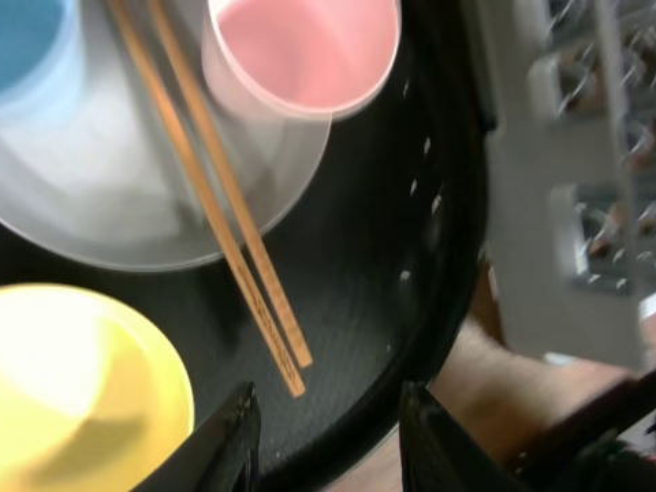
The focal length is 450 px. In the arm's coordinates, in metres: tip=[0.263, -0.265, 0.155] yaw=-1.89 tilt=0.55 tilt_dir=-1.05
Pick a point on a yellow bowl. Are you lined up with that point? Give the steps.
Yellow bowl: pixel (45, 391)
Where the gripper would land: (220, 290)
Gap right in the image ≈ -0.085 m
Gap up in the image ≈ -0.045 m
Image right, in the arm's axes = (cos(yaw), sin(yaw)) = (cos(-1.89), sin(-1.89)) = (-0.314, -0.949)
Image up, in the arm's axes = (-sin(yaw), cos(yaw)) = (0.949, -0.314)
Move = gap right × image right + gap up × image up = -0.085 × (-0.314, -0.949) + (-0.045) × (0.949, -0.314) = (-0.016, 0.095) m
Goal = tip + move = (0.263, -0.265) + (-0.016, 0.095) = (0.247, -0.170) m
Length of the move = √((-0.016)² + 0.095²) = 0.096 m
Lined up (within 0.02 m)? 0.096 ≥ 0.02, so no
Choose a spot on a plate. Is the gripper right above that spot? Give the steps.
Plate: pixel (78, 179)
Where the gripper would land: (220, 290)
Gap right in the image ≈ -0.068 m
Gap up in the image ≈ 0.059 m
Image right, in the arm's axes = (cos(yaw), sin(yaw)) = (cos(-1.89), sin(-1.89)) = (-0.314, -0.949)
Image up, in the arm's axes = (-sin(yaw), cos(yaw)) = (0.949, -0.314)
Move = gap right × image right + gap up × image up = -0.068 × (-0.314, -0.949) + 0.059 × (0.949, -0.314) = (0.077, 0.046) m
Goal = tip + move = (0.263, -0.265) + (0.077, 0.046) = (0.340, -0.219) m
Length of the move = √(0.077² + 0.046²) = 0.090 m
Lined up (within 0.02 m)? 0.090 ≥ 0.02, so no
